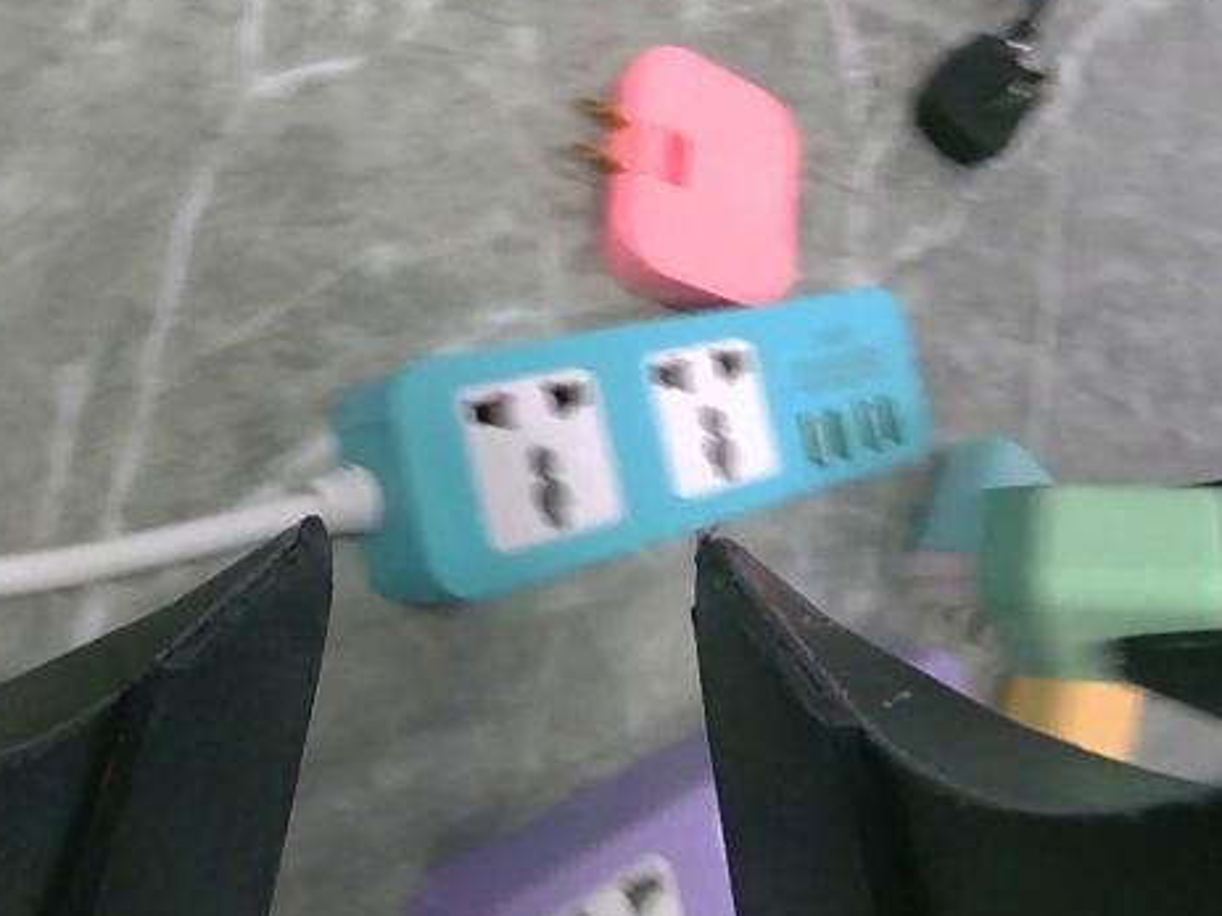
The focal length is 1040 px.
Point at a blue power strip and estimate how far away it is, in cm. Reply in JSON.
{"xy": [534, 463], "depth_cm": 21.7}
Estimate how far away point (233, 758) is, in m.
0.108
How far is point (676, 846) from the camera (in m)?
0.220
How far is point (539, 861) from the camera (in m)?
0.210
